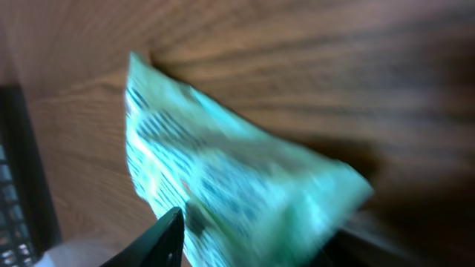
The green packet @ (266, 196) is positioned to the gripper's right.
